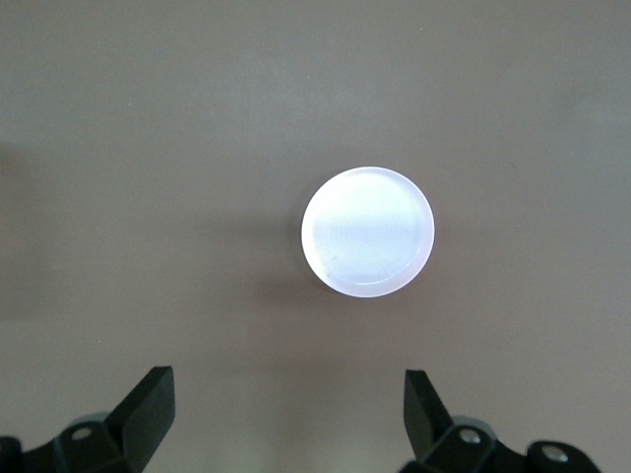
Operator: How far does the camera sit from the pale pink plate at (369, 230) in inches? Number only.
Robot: 22.1
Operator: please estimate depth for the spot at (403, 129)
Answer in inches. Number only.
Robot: 21.2
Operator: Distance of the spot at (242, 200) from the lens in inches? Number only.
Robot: 21.8
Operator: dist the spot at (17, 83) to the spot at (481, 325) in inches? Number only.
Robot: 28.9
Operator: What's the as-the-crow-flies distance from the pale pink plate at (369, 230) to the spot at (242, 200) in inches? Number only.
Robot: 7.3
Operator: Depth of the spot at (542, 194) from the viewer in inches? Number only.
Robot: 22.0
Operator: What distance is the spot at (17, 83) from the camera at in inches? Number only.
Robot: 20.4
